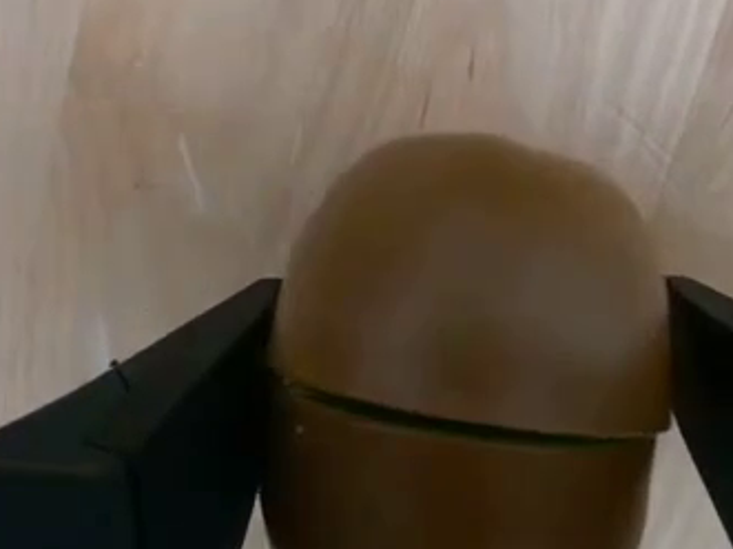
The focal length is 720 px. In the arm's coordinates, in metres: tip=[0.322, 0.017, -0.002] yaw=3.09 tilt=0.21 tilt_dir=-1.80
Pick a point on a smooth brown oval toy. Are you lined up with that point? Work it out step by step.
Smooth brown oval toy: pixel (468, 355)
Spot straight below the gripper: (465, 308)
Offset right in the picture ≈ -0.004 m
Offset up in the picture ≈ 0.005 m (measured in the arm's xy plane; from this camera angle, the point appears below the landing spot)
Picture right, in the arm's axes = (cos(yaw), sin(yaw)) = (cos(3.09), sin(3.09)) = (-0.999, 0.052)
Picture up, in the arm's axes = (-sin(yaw), cos(yaw)) = (-0.052, -0.999)
Move = offset right × picture right + offset up × picture up = -0.004 × (-0.999, 0.052) + 0.005 × (-0.052, -0.999) = (0.004, -0.005) m
Target = tip + move = (0.322, 0.017) + (0.004, -0.005) = (0.326, 0.012) m
Length of the move = √(0.004² + (-0.005)²) = 0.006 m
Lined up (within 0.02 m)? 0.006 < 0.02, so yes
